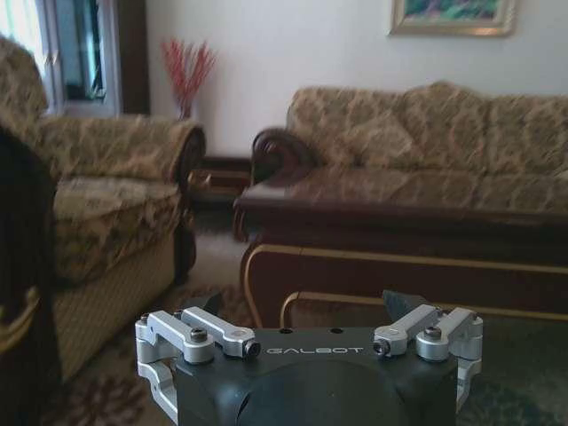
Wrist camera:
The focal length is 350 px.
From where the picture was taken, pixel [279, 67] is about 2548 mm away.
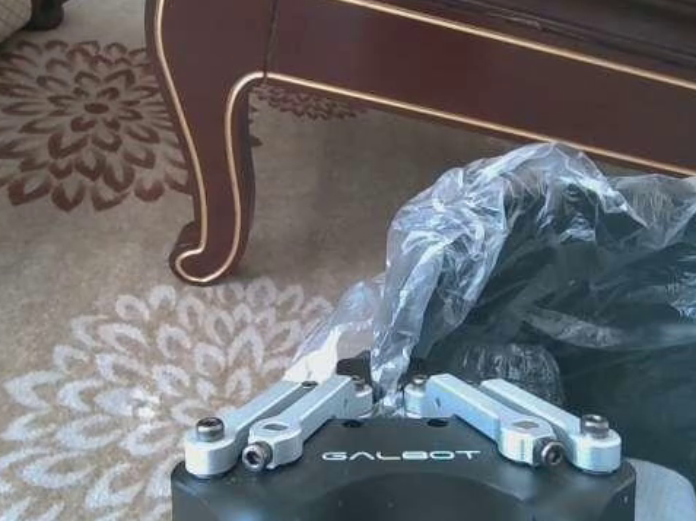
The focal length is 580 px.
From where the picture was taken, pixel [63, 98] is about 1011 mm away.
